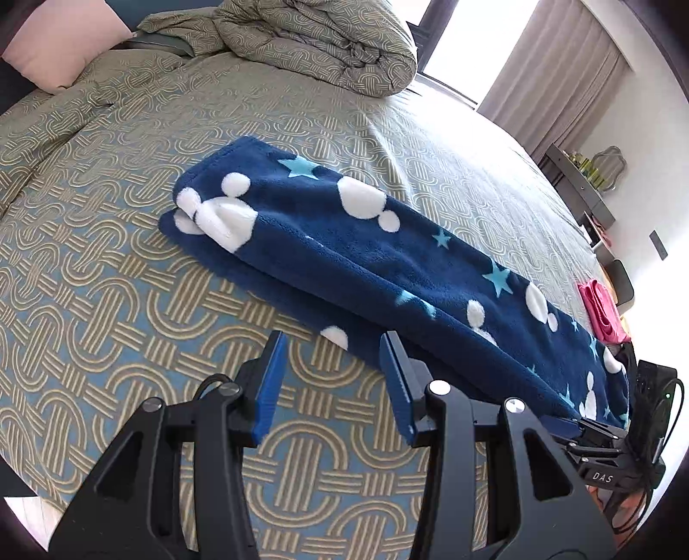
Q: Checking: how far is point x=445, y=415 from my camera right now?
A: 6.6 cm
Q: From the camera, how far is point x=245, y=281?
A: 21.9 cm
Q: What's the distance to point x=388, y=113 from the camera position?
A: 58.4 cm
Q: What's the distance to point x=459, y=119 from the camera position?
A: 84.9 cm
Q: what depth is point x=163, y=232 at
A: 22.0 cm
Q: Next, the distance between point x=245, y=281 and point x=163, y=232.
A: 10.2 cm
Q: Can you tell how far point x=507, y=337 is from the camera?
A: 25.1 cm
